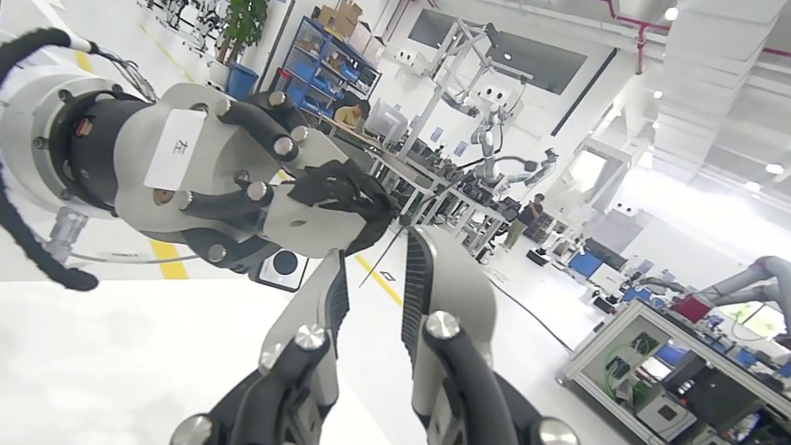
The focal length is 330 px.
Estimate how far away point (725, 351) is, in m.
2.331
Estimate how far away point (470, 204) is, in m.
3.855
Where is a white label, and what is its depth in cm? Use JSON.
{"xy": [183, 125], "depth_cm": 14.4}
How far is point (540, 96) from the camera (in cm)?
568.9
